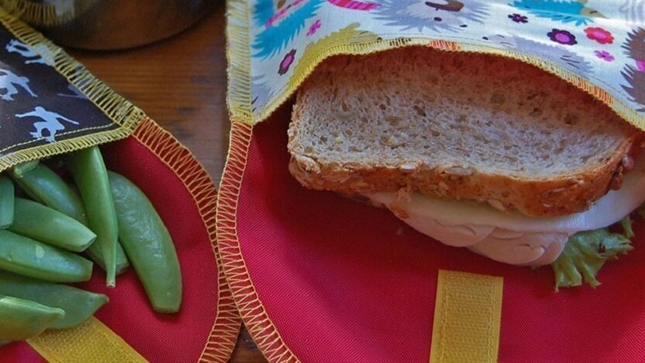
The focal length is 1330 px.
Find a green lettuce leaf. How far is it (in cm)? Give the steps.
Pixel: (590, 255)
Endpoints: (555, 279), (630, 226)
Size in the image = sqrt((630 - 555)^2 + (279 - 226)^2) = 92 px
Physical size: about 3.5 cm
Distance from the camera = focal length * physical size / size in the image = 1330 * 3.5 / 92 = 50.6 cm
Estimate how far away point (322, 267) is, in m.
0.511
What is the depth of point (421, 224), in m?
0.511
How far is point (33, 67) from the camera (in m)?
0.552
